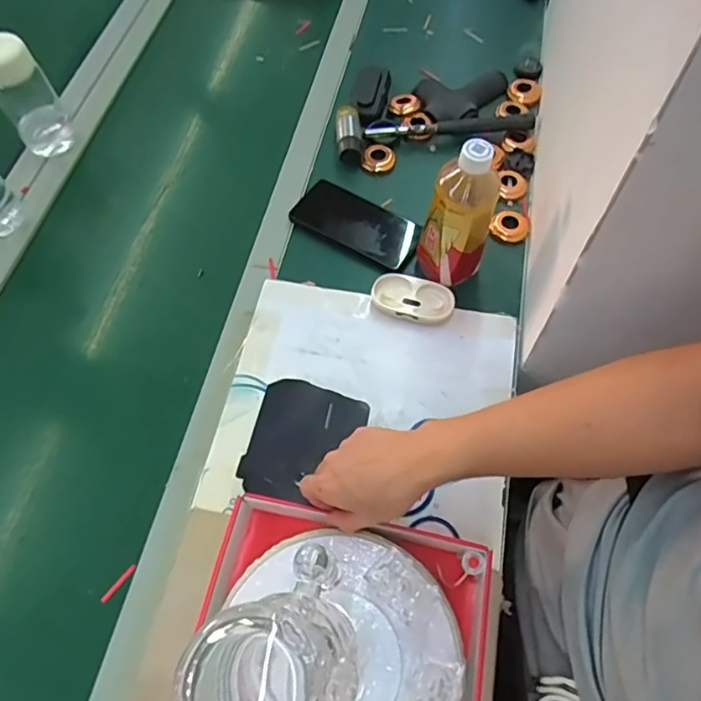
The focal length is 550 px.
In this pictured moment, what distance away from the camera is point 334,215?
2.335 feet

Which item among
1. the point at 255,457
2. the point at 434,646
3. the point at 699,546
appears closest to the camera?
the point at 699,546

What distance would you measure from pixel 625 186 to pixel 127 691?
0.572 m

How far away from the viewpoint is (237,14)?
1.023 meters

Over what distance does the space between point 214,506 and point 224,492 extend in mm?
17

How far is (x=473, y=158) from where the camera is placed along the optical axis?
20.65 inches

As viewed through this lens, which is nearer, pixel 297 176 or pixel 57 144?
pixel 297 176

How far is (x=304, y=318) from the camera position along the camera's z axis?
2.151 ft

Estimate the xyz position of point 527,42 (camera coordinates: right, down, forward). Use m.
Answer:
(0.295, -0.512, 0.921)

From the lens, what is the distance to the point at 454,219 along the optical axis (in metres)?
0.572

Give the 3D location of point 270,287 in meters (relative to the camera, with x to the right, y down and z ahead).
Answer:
(-0.097, -0.077, 0.670)

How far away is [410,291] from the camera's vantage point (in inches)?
25.75

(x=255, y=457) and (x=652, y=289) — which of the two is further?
(x=255, y=457)

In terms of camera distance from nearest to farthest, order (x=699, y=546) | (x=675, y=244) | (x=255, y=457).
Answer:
(x=699, y=546) < (x=675, y=244) < (x=255, y=457)

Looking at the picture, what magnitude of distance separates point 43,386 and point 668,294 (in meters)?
0.849

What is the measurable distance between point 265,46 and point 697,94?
29.81 inches

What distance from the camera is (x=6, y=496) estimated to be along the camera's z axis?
2.675 ft

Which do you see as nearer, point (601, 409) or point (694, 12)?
point (694, 12)

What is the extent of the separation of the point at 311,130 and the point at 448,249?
30.1cm

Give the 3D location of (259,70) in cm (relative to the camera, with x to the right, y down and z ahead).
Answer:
(-14.5, -44.6, 88.3)

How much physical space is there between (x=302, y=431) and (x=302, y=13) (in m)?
0.751

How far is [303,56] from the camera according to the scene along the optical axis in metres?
0.900

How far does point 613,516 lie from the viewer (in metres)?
0.432
